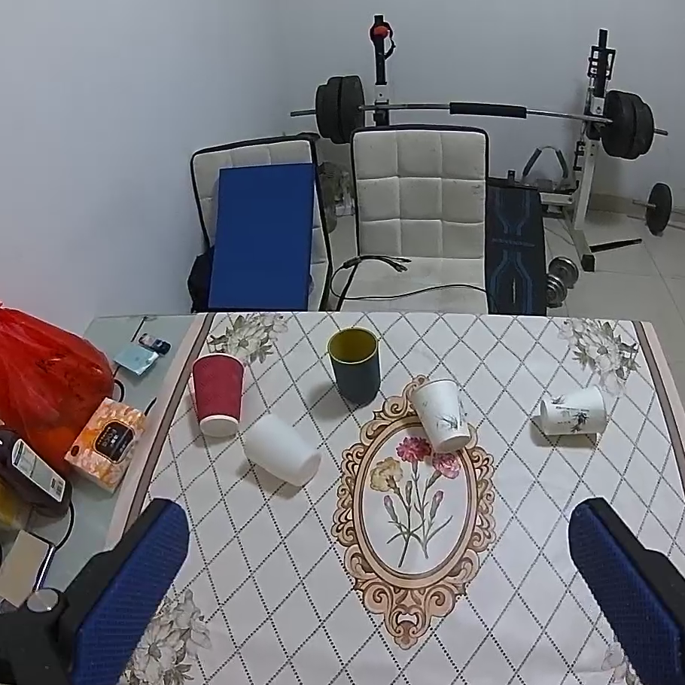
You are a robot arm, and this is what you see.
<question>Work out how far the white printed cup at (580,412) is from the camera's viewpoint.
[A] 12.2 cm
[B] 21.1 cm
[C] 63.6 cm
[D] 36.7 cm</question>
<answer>C</answer>
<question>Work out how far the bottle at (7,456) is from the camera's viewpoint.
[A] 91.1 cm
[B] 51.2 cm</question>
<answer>B</answer>
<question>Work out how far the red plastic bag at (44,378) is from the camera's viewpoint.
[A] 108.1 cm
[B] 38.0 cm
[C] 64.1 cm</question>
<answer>C</answer>
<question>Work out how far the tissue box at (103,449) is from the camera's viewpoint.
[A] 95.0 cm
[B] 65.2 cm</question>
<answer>B</answer>
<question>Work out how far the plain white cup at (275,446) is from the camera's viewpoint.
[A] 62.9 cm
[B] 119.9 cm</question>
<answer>A</answer>
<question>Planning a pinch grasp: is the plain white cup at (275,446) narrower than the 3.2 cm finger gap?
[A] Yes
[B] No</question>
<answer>B</answer>
